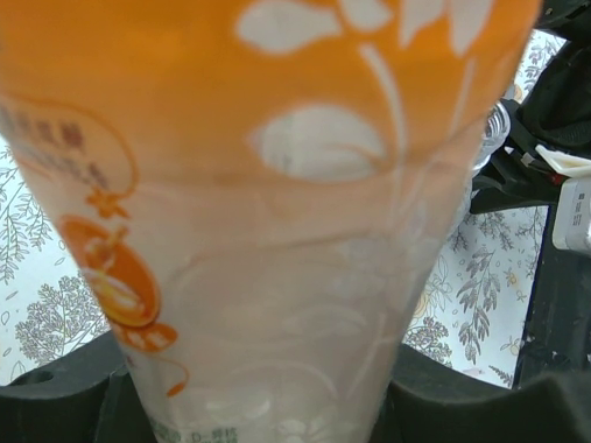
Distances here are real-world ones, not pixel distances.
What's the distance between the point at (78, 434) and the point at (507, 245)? Around 43.3 centimetres, point to point.
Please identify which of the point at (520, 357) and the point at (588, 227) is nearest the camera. The point at (588, 227) is in front.
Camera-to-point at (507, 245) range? Somewhere near 43.0 centimetres.
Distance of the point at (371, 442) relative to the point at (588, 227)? ~23.4 centimetres
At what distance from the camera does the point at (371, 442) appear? 7.2 centimetres.
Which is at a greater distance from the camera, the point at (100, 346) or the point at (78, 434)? Probably the point at (100, 346).
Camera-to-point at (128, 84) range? 4.1 centimetres or so.
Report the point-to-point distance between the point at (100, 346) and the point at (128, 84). Best guess: 6.3 centimetres.
